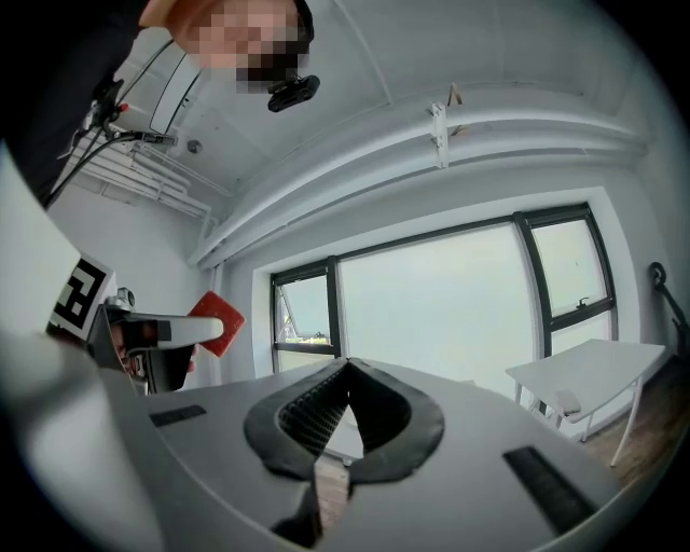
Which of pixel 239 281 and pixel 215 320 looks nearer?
pixel 215 320

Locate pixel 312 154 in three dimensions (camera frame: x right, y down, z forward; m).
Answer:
(-0.368, -1.288, 1.491)

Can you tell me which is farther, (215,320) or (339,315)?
(339,315)

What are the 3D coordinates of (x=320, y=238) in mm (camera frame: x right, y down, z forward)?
(-214, -301, 1320)

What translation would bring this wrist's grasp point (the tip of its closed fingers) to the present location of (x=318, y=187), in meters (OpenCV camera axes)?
(-0.174, -0.624, 0.866)

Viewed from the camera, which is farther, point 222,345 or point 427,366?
point 427,366

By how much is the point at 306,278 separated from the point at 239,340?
1.14 metres

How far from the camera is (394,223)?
3.424 feet

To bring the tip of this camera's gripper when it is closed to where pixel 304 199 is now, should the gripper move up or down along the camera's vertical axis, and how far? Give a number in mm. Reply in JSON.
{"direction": "up", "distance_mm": 568}

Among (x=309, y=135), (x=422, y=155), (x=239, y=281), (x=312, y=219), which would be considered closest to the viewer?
(x=422, y=155)

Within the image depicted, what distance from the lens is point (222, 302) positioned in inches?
6.57

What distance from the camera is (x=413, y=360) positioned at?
114.0cm

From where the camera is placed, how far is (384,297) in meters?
1.34

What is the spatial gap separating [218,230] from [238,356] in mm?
1473

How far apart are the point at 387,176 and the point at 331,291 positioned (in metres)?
1.04

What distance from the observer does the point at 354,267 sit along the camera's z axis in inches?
59.73

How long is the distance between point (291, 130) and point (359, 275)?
1.80 m

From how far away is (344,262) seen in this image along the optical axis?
157.9 centimetres

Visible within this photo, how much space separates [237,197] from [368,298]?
95.82 inches

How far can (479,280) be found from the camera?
1.01 metres

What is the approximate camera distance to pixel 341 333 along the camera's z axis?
1396 mm

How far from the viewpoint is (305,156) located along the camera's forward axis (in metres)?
1.53

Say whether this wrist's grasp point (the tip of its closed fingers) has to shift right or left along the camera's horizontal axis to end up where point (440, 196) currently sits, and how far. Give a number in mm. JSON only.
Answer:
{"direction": "right", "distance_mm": 618}

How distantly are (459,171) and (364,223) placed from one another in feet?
2.46

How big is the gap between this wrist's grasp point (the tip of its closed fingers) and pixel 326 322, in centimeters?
177.4

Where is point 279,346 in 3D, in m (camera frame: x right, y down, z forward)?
(-0.769, 0.825, 1.713)

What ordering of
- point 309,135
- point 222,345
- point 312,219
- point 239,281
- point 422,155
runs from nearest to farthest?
point 222,345 < point 422,155 < point 312,219 < point 309,135 < point 239,281
